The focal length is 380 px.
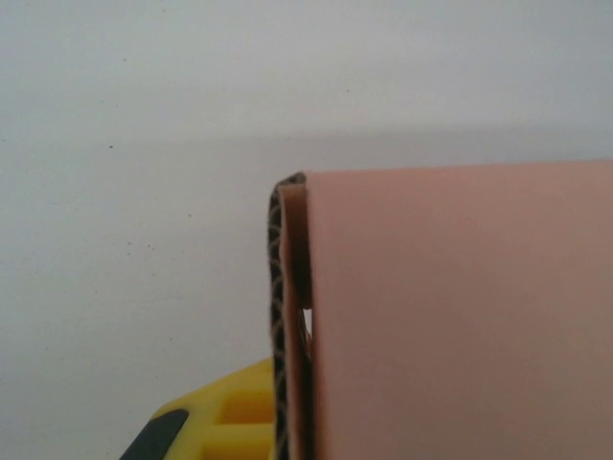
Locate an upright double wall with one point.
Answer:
[289, 316]

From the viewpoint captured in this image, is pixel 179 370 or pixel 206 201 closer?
pixel 179 370

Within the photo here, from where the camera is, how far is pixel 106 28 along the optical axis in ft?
0.876

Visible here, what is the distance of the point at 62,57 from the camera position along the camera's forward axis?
247 millimetres

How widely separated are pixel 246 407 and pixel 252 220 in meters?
0.151

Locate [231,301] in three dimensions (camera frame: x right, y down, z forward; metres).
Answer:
(-0.037, 0.037, 0.193)

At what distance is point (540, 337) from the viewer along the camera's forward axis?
0.061 meters

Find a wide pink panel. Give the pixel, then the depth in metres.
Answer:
(460, 316), 0.063 metres

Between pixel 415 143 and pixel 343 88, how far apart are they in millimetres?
68

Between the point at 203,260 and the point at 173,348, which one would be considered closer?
the point at 173,348

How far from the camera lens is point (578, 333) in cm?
6.2

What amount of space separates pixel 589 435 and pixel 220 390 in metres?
0.059

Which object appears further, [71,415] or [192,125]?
[192,125]

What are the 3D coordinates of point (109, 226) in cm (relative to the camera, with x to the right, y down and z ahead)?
(-10.4, -0.2, 20.0)

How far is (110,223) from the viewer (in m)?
0.200

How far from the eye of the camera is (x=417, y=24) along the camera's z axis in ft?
1.113

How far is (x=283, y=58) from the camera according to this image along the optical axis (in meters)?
0.285

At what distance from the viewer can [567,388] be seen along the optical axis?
0.185ft

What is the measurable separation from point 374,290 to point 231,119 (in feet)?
0.691
